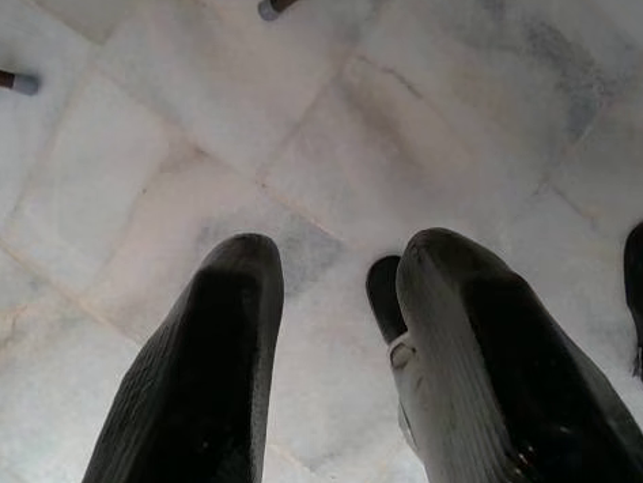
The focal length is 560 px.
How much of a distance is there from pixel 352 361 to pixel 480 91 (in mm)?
357

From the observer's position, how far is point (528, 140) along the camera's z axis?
65.9cm

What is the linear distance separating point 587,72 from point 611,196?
14.9 centimetres

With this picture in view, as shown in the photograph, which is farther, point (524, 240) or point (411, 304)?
point (524, 240)

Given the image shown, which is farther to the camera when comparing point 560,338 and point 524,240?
point 524,240

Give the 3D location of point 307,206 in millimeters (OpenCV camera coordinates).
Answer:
(-17, -43, 677)

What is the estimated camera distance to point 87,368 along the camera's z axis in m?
0.702

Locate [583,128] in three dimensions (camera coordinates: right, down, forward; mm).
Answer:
(309, -133, 655)

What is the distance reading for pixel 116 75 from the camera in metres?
0.703

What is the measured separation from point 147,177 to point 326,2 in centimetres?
31.6

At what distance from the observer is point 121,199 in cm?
69.9

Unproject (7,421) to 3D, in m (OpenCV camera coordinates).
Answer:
(-0.407, 0.233, 0.713)

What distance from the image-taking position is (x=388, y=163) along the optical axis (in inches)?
26.40

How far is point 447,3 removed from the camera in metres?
0.666

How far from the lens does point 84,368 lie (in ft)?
2.305

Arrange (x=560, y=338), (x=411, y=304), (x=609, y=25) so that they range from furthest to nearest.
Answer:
(x=609, y=25)
(x=411, y=304)
(x=560, y=338)

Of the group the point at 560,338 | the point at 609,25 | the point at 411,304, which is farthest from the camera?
the point at 609,25

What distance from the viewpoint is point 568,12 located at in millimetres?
656

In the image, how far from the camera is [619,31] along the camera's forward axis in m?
0.652

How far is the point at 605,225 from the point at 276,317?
2.172 ft

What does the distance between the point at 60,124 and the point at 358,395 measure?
0.514 meters

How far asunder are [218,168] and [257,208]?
0.237 feet
